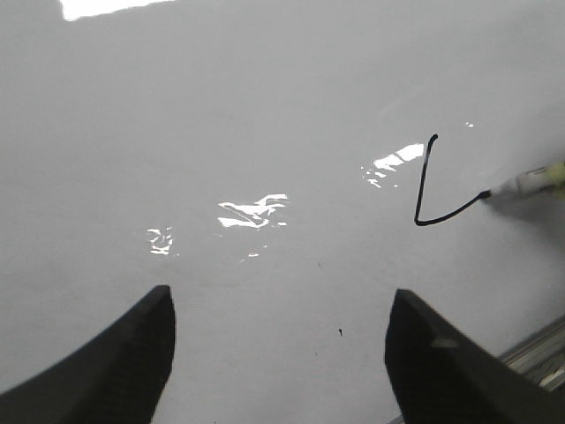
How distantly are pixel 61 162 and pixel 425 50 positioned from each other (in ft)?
0.694

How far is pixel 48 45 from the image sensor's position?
199 mm

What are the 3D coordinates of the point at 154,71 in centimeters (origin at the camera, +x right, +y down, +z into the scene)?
(-6.3, -6.1, 21.5)

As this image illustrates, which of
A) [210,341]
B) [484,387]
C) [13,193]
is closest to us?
[484,387]

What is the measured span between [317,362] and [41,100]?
7.53 inches

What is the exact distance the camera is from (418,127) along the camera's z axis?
26.5 centimetres

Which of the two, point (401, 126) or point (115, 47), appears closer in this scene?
point (115, 47)

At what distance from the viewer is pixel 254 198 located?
9.13 inches

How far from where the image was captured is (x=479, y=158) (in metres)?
0.279

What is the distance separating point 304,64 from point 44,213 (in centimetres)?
15.0

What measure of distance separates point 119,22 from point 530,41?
256mm

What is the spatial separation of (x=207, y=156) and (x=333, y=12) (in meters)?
0.109

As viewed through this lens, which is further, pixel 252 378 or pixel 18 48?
pixel 252 378

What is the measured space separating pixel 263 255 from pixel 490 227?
0.498 ft

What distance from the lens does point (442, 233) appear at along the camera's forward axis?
0.270 metres

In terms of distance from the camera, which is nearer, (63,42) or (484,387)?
(484,387)

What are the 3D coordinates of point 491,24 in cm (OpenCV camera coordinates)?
(13.3, -10.9, 28.1)

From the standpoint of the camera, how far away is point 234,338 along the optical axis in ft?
0.745

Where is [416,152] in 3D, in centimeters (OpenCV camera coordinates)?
(8.1, -2.5, 26.4)

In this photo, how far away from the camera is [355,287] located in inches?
9.84

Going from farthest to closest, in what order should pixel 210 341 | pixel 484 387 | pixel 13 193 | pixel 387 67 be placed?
pixel 387 67 > pixel 210 341 > pixel 13 193 > pixel 484 387

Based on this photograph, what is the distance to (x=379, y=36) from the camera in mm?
256

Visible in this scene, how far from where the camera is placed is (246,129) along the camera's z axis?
0.231 metres
